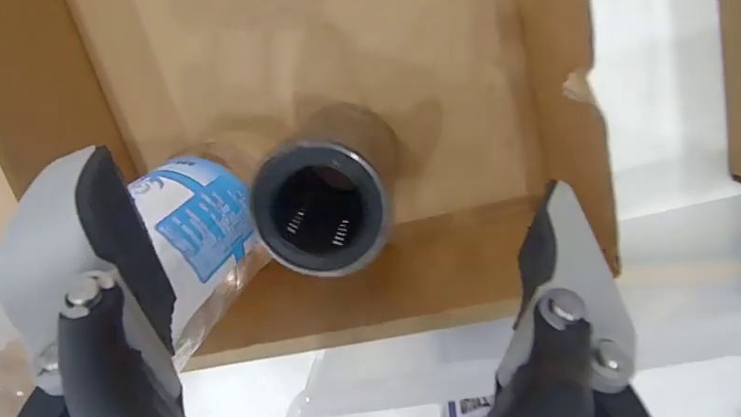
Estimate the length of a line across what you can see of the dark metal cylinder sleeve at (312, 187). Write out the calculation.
Actual size: about 4.7 cm
Opposite edges: (254, 181), (389, 195)
Size in the image = sqrt((389 - 254)^2 + (195 - 181)^2) = 136 px
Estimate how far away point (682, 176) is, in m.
0.21
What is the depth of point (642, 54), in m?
0.19
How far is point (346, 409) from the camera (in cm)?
14.9
